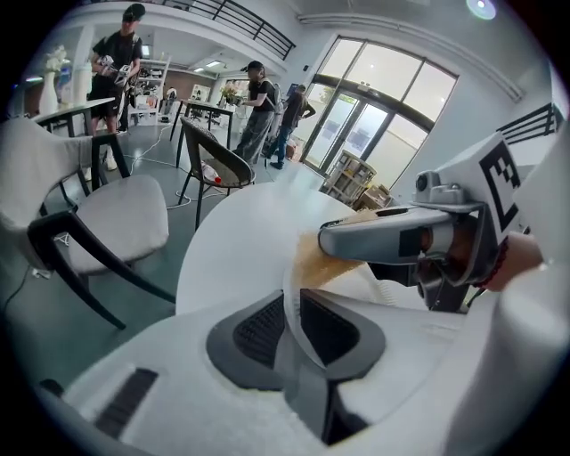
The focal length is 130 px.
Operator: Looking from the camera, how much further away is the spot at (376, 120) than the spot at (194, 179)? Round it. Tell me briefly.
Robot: It's 4 feet farther away.
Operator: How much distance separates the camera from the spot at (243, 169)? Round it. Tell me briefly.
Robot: 2 feet from the camera.
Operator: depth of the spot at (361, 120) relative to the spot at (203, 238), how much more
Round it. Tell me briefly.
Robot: 8 feet behind.
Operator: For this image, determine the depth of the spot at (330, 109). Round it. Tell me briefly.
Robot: 10 feet or so.
